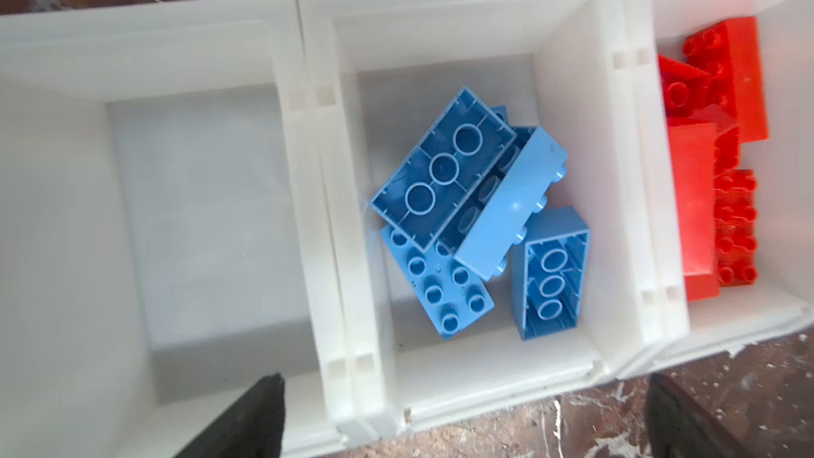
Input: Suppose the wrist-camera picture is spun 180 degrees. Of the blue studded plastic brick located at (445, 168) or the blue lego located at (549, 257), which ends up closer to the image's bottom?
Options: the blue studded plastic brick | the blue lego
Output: the blue studded plastic brick
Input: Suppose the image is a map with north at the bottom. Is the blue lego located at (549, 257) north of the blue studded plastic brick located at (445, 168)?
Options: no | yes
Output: yes
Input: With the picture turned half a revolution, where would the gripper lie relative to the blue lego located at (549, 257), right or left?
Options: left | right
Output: right
